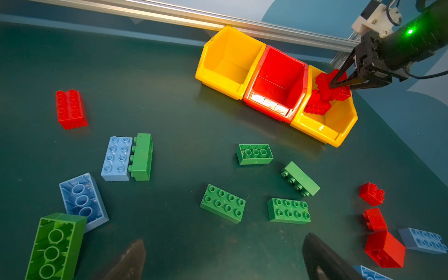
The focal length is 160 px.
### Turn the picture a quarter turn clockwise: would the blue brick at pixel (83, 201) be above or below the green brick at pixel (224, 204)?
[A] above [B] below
[A] above

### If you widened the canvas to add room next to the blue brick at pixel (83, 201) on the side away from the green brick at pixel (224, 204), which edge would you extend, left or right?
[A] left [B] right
[A] left

